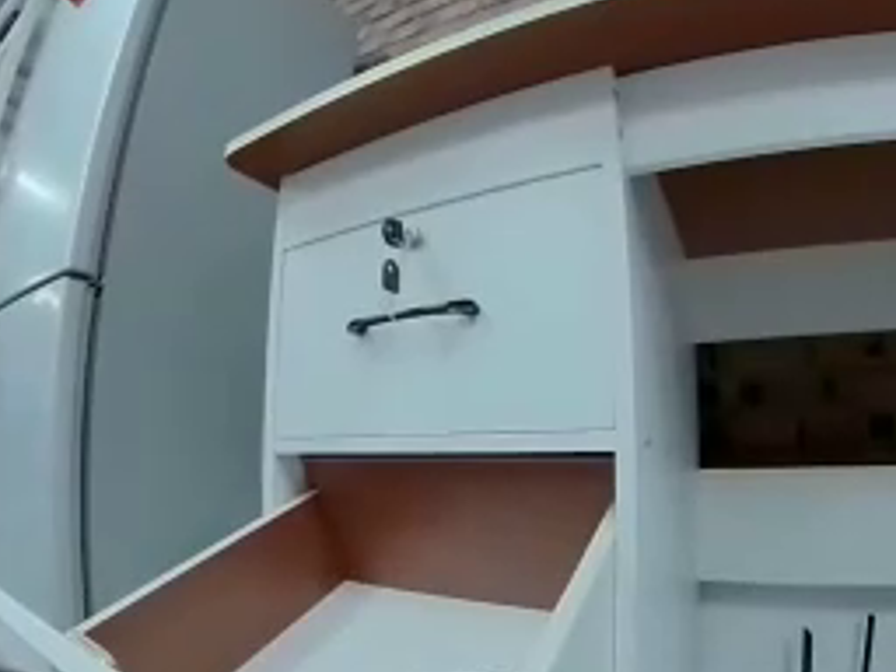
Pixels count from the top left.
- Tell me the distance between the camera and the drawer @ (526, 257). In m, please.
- about 0.348 meters
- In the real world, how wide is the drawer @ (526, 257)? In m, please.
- about 0.172 meters
